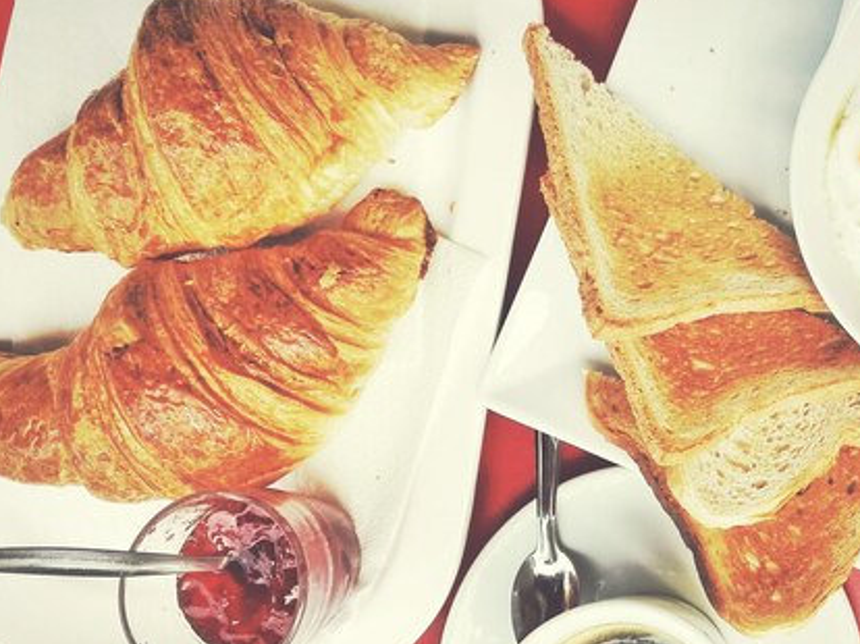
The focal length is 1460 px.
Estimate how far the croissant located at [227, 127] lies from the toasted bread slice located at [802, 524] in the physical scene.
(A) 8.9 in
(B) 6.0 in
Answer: A
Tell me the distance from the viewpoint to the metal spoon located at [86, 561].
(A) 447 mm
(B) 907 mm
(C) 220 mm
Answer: A
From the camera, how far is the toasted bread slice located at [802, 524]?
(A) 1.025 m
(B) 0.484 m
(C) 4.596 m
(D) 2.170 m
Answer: B
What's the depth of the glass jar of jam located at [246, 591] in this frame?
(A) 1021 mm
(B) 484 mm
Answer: B
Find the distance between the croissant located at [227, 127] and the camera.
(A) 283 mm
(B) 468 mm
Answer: B
